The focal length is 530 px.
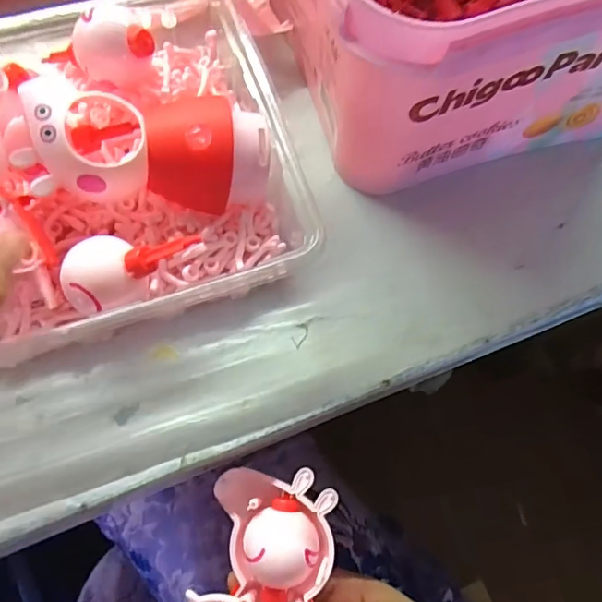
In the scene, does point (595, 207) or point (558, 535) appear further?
point (558, 535)

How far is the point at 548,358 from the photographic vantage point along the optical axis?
76.1cm

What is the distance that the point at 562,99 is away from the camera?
0.255 meters

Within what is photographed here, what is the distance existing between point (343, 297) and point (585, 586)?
2.816 feet

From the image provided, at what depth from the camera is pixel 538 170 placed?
0.292 m

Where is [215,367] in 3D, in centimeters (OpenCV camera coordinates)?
(-4.0, 3.1, 24.4)

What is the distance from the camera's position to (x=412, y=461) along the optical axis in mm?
935

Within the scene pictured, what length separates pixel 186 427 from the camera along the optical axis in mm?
232

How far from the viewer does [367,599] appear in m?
0.270

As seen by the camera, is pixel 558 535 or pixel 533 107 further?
pixel 558 535

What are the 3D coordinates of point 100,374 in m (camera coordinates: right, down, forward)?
(-0.092, 0.033, 0.241)

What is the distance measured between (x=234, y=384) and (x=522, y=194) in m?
0.184

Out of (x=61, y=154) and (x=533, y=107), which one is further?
(x=533, y=107)

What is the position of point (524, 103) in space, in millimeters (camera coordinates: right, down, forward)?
(106, -94, 251)

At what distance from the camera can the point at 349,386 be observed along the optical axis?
0.241m

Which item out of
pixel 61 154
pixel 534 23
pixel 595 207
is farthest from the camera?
pixel 595 207

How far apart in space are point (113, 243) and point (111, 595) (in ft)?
1.195

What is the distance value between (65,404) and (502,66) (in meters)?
0.235

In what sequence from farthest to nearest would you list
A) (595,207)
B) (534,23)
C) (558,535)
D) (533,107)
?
(558,535) > (595,207) > (533,107) > (534,23)

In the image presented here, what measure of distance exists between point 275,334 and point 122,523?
14.5 cm

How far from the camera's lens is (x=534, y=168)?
29.3cm

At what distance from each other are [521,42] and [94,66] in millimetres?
180

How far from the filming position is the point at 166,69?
263mm
